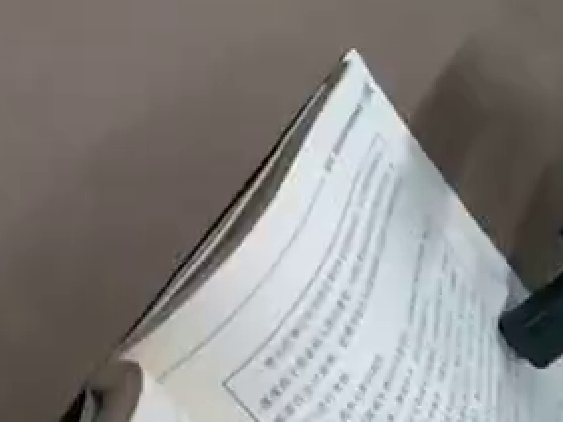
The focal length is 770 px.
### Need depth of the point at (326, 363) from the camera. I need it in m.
Around 0.217 metres.

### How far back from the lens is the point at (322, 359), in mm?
Around 217 millimetres.

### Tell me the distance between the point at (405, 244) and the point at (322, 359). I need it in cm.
Around 7.6 centimetres.

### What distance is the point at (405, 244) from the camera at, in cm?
Around 28.0 centimetres.

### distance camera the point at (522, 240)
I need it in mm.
Around 360 millimetres.

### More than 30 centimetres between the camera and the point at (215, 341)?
No.

